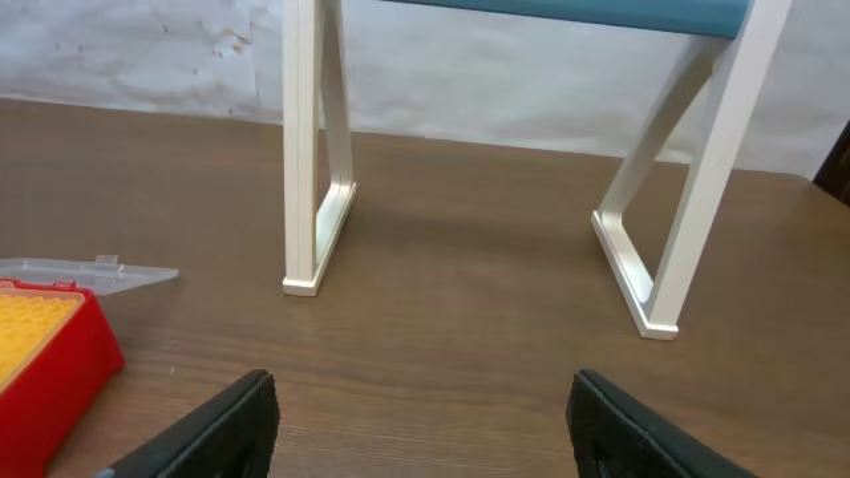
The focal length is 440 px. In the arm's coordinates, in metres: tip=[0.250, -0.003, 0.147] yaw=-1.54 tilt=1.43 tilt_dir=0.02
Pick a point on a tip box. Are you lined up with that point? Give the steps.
Tip box: pixel (48, 361)
Where the gripper would land if lowered vertically: below the image
Error right in the image ~ -0.183 m
Error up in the image ~ 0.080 m
Image right, in the arm's axes = (cos(yaw), sin(yaw)) = (cos(-1.54), sin(-1.54)) = (0.031, -1.000)
Image up, in the arm's axes = (-sin(yaw), cos(yaw)) = (1.000, 0.031)
Move = error right * image right + error up * image up = -0.183 * (0.031, -1.000) + 0.080 * (1.000, 0.031) = (0.074, 0.185) m
New position = tip + move = (0.250, -0.003) + (0.074, 0.185) = (0.324, 0.182) m
Distance to move = sqrt(0.074**2 + 0.185**2) = 0.199 m
Lined up (within 0.02 m)? 0.199 >= 0.02, so no
